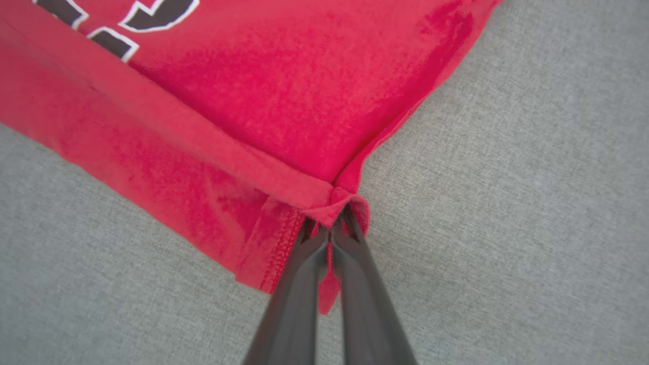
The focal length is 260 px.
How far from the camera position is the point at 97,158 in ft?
0.401

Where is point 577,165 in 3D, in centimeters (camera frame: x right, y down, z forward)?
(13.5, -0.9, 13.6)

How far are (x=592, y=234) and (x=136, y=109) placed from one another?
23.5cm

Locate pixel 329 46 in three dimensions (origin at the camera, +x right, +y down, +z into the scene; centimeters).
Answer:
(0.3, -6.6, 12.6)

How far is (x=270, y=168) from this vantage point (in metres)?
0.113

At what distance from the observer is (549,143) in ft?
0.445

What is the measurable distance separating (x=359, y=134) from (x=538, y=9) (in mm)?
131

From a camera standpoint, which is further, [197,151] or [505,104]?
[505,104]

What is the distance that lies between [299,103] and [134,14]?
0.097 m

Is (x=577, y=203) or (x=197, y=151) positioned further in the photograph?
(x=577, y=203)

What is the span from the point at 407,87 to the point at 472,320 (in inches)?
4.71

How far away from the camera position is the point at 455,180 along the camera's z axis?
131mm

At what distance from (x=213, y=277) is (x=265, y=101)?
0.290ft

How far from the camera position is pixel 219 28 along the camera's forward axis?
0.123 m

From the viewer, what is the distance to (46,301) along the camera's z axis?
121mm

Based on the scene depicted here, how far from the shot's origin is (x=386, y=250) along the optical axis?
12.7 cm

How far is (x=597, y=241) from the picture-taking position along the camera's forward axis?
0.443 ft

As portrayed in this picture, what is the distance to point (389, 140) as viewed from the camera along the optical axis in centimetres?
12.9

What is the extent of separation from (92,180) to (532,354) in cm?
23.8

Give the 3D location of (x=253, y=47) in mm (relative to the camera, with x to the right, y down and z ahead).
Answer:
(-34, -66, 124)
